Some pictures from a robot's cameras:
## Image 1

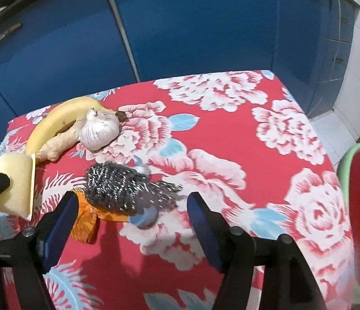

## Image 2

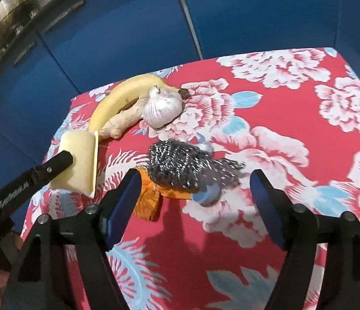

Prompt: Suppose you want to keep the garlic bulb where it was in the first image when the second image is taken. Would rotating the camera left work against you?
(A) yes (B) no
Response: (A)

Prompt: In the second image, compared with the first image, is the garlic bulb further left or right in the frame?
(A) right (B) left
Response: (A)

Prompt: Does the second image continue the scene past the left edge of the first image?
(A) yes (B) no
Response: (A)

